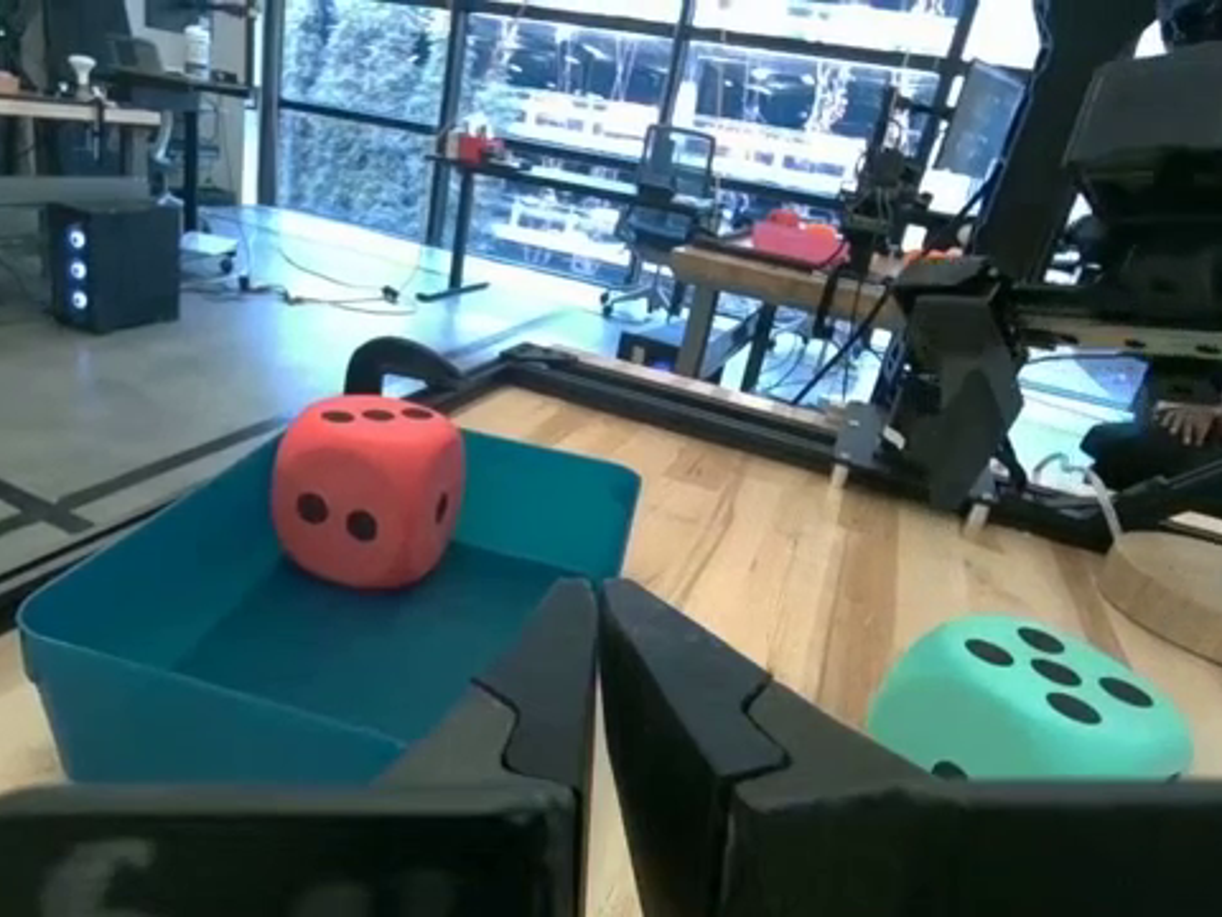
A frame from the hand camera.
### Scanning the photo from left to right, which object comes up first: the red die @ (372, 449) or the turquoise die @ (1006, 701)?
[a] the red die [b] the turquoise die
a

### If a hook dragged the red die @ (372, 449) horizontally until it reached the nearer side edge of the picture, would it move right or left?
[a] left [b] right
a

### Viewing this photo on a small screen that starts at the top and scrolls down, which of the red die @ (372, 449) or the turquoise die @ (1006, 701) comes into view first?
[a] the red die [b] the turquoise die
a

